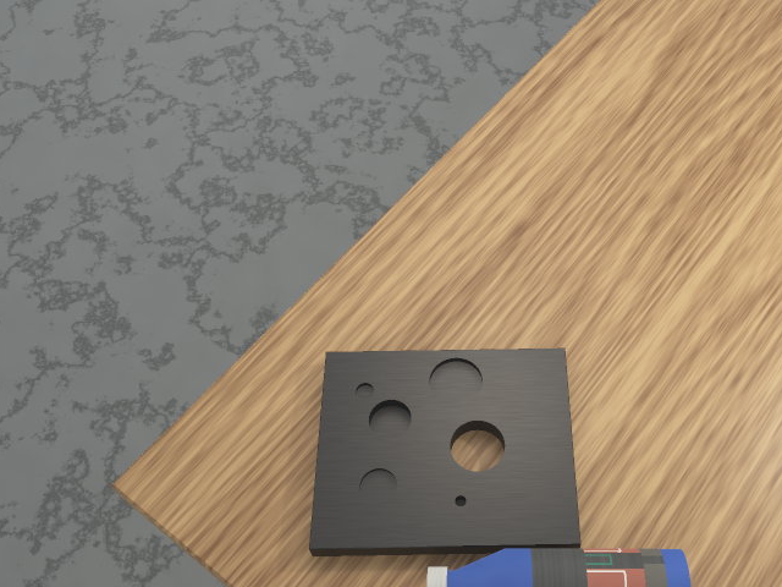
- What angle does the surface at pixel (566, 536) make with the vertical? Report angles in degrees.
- 90 degrees
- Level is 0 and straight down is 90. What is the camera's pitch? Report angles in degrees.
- 56 degrees
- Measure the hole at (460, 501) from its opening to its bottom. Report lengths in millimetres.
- 8 mm
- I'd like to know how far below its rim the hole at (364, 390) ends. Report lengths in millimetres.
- 4 mm
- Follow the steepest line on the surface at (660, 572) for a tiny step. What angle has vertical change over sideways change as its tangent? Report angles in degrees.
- 10 degrees
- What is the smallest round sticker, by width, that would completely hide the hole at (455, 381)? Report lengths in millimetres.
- 42 mm
